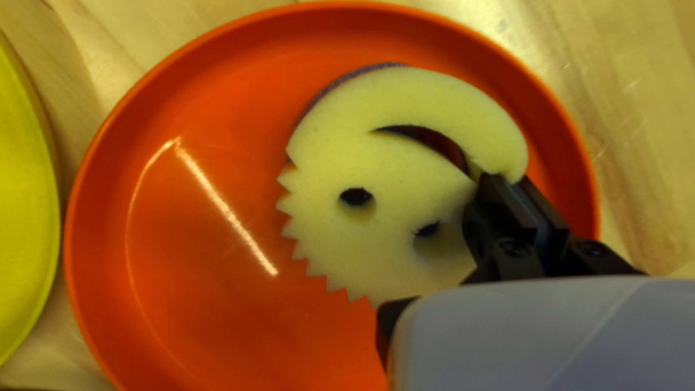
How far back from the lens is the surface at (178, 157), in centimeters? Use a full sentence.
The surface at (178, 157) appears at a camera distance of 18 centimeters.
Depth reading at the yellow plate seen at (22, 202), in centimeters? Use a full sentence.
The range from the camera to the yellow plate seen at (22, 202) is 17 centimeters.
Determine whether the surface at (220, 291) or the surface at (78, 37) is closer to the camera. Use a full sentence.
Between the surface at (220, 291) and the surface at (78, 37), the one closer to the camera is the surface at (78, 37).
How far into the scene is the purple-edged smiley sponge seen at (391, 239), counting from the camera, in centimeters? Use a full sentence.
The purple-edged smiley sponge seen at (391, 239) appears at a camera distance of 16 centimeters.
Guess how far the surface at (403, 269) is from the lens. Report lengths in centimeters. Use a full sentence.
The camera depth at the surface at (403, 269) is 17 centimeters.
